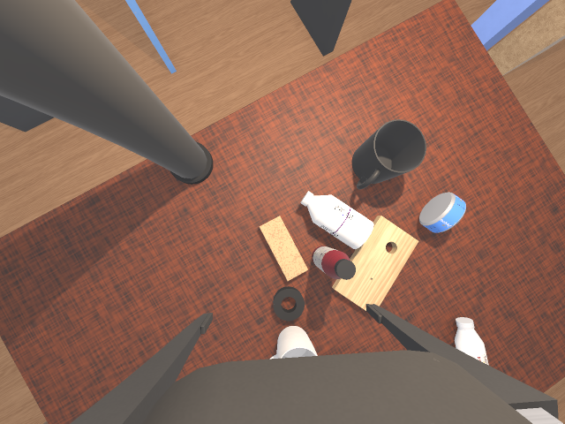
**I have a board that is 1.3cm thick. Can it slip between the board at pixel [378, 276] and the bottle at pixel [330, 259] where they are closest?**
Yes.

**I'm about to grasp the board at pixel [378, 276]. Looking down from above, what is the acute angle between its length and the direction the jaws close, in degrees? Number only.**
54

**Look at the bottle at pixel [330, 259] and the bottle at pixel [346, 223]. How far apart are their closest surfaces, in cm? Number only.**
2.4

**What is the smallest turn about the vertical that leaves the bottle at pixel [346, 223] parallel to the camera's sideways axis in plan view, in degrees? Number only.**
33

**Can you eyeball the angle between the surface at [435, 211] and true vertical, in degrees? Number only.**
0

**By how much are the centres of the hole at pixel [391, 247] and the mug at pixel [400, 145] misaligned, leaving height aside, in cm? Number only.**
19.2

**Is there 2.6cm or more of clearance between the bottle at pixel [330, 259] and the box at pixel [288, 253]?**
No.

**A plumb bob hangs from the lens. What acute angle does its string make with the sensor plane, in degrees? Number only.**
85

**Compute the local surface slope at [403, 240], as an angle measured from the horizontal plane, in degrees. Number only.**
0

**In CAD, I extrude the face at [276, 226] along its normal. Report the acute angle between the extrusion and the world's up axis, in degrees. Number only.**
0

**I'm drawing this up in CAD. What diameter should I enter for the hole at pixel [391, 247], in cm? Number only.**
2.6

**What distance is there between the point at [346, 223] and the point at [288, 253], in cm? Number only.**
13.5

